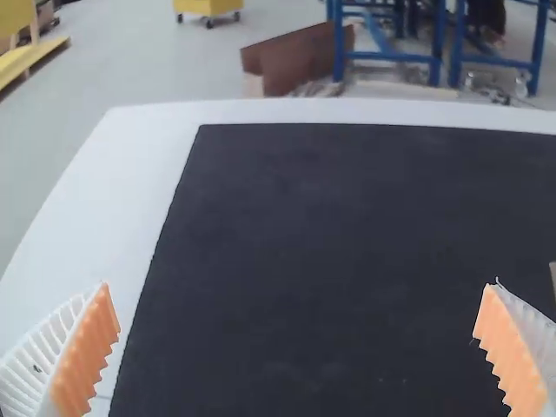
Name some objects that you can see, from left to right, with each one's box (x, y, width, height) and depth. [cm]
1. black mat: [110, 125, 446, 292]; 61.6 cm
2. brown cardboard box: [241, 22, 113, 74]; 280.1 cm
3. blue metal frame: [448, 0, 102, 96]; 303.4 cm

